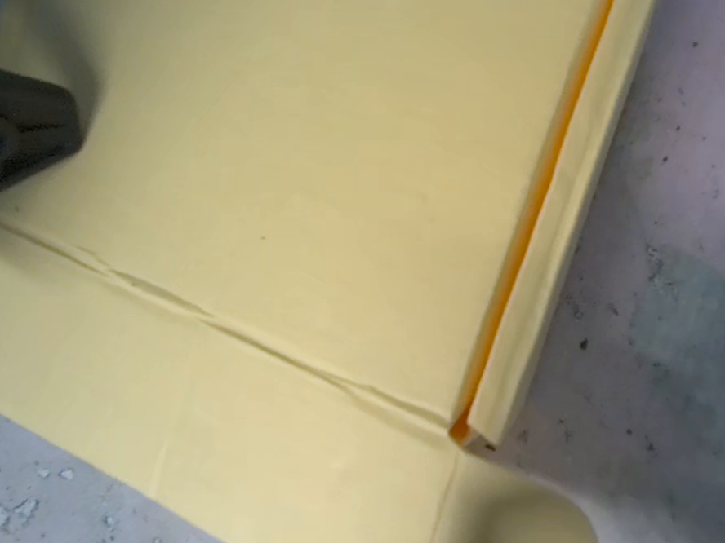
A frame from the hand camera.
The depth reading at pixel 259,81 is 138 mm.
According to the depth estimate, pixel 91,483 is 211 mm from the camera.
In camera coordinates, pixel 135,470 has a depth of 146 mm.
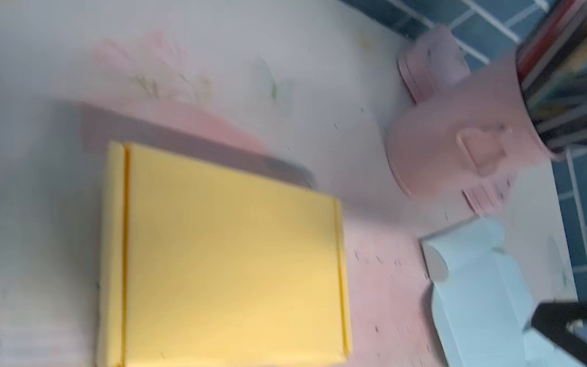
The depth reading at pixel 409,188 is 400 mm.
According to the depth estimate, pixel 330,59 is 390 mm from the camera.
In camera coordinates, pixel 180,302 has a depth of 170 mm.
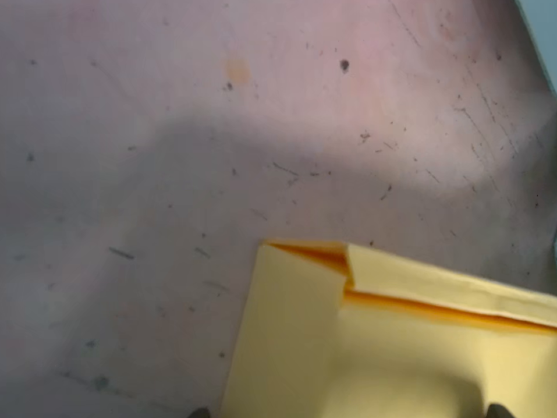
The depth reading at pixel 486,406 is 89 mm.
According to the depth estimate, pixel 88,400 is 94 mm from the camera.
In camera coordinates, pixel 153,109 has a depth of 93 mm.
